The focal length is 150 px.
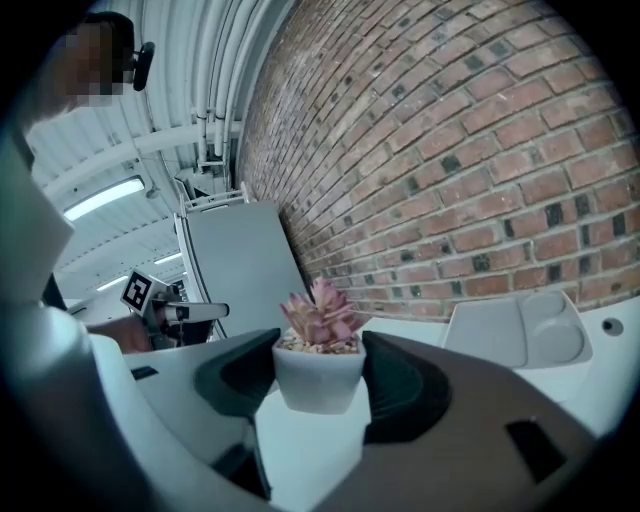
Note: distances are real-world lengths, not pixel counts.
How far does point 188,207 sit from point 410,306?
168.8 centimetres

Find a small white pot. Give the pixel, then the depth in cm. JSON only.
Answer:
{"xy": [318, 374], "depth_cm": 6.9}

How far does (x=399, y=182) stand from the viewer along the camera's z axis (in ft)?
1.173

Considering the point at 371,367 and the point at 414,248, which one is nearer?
the point at 371,367

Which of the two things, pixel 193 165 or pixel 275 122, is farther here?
pixel 193 165

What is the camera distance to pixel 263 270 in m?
0.767

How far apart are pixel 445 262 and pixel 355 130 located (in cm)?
47.1

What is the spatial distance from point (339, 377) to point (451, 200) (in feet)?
1.322

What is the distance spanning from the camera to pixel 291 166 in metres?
0.725

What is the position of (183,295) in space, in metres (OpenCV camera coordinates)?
(-3.315, 0.957, 2.786)

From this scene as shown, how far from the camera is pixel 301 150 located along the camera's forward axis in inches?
24.52

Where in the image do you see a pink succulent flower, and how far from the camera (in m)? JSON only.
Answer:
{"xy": [323, 314], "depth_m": 0.084}

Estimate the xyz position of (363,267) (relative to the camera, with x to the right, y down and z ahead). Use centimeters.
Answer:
(15.8, 4.6, 56.3)

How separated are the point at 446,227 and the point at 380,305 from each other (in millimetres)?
366

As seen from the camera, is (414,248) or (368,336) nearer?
(368,336)

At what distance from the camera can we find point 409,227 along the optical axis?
378 mm

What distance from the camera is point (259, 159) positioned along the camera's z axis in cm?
103.5

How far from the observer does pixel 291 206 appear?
33.52 inches

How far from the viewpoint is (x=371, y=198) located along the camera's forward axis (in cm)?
44.5
